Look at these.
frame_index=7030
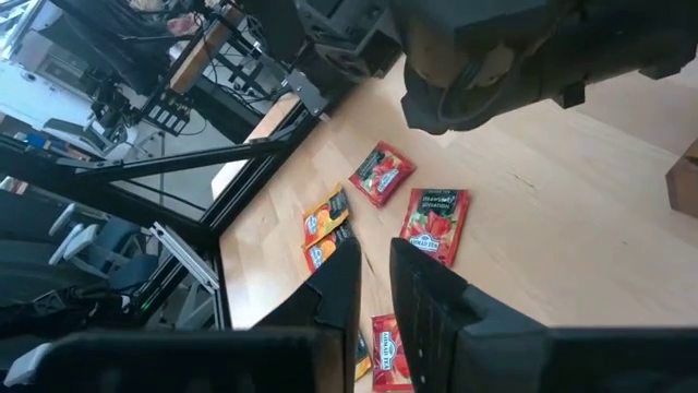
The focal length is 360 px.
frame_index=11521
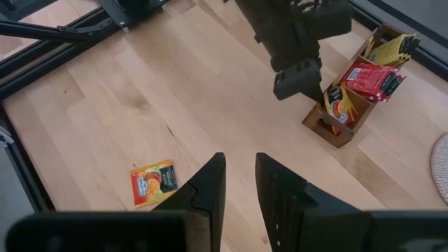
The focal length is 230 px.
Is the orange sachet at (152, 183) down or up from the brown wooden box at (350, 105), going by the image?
down

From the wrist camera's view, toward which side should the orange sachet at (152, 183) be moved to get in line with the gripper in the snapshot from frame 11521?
right

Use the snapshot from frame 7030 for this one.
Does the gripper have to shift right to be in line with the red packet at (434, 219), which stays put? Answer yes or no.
Yes.

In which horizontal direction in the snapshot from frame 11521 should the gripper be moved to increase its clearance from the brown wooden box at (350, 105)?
left

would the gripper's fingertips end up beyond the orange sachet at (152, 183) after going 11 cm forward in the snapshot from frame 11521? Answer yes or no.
No.

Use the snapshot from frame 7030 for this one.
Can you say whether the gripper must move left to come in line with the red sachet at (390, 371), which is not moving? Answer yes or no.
No.

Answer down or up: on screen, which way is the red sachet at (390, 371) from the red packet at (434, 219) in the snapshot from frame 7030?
down

